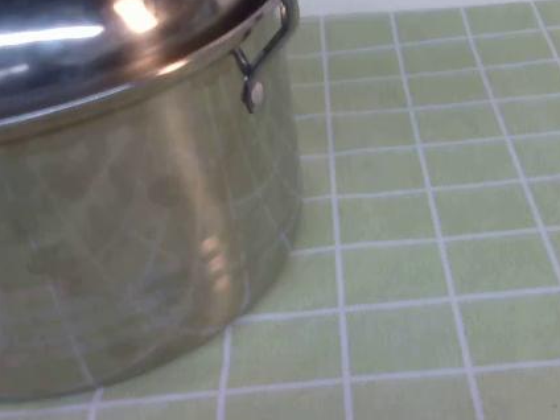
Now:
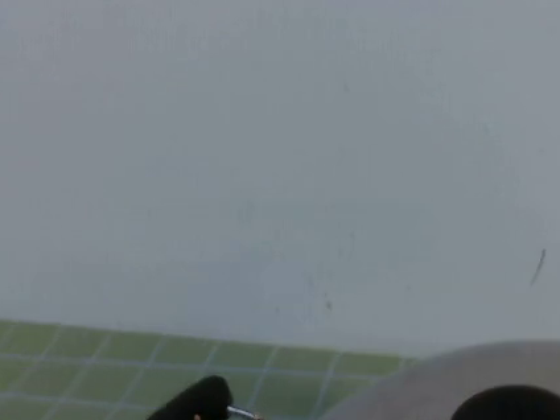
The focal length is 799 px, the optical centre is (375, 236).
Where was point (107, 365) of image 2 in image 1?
out of view
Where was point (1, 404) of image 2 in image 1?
out of view
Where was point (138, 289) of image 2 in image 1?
out of view
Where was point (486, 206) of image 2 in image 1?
out of view
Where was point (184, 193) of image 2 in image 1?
out of view
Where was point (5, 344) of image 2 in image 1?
out of view
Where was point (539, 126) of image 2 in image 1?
out of view
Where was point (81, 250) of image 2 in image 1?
out of view
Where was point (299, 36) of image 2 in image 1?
out of view
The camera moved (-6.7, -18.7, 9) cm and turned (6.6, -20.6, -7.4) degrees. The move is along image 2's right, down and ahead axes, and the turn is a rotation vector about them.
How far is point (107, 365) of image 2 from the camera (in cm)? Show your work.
In image 1: out of view, so can't triangulate
Depth ≈ 53.2 cm
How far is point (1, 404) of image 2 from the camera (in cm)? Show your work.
In image 1: out of view, so can't triangulate
Depth ≈ 51.3 cm
